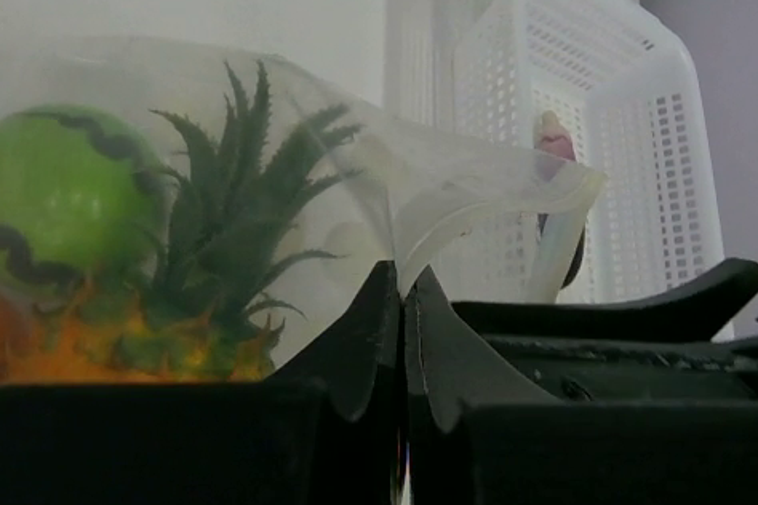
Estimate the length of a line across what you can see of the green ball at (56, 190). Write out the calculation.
Actual size ≈ 8.6 cm
Endpoints: (26, 110), (88, 273)
Size in the image = sqrt((88 - 26)^2 + (273 - 110)^2) = 174 px
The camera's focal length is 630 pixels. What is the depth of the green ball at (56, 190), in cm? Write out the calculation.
Depth = focal length * actual size / size in the image = 630 * 8.6 / 174 = 31.1 cm
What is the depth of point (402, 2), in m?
0.504
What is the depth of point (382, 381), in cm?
7.9
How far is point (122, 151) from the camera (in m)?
0.330
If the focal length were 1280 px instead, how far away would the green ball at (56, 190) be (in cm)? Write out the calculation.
Depth = focal length * actual size / size in the image = 1280 * 8.6 / 174 = 63.3 cm
